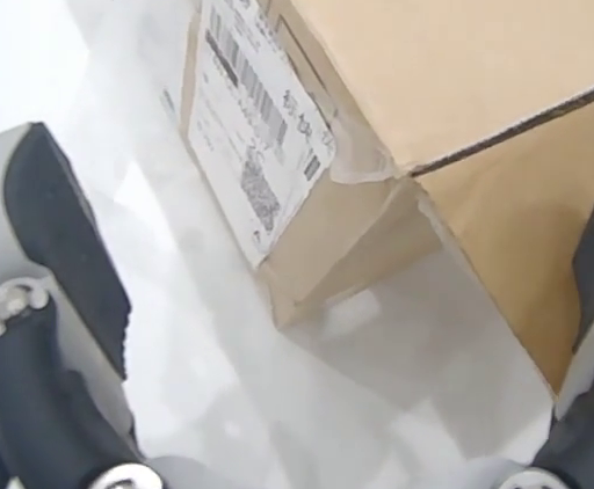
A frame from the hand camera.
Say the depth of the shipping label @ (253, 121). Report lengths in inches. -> It's about 7.3 in away.
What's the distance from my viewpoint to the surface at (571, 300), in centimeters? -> I'd estimate 12.4 cm.
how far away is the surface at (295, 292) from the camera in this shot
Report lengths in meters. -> That's 0.226 m.
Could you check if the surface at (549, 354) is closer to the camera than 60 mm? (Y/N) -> N
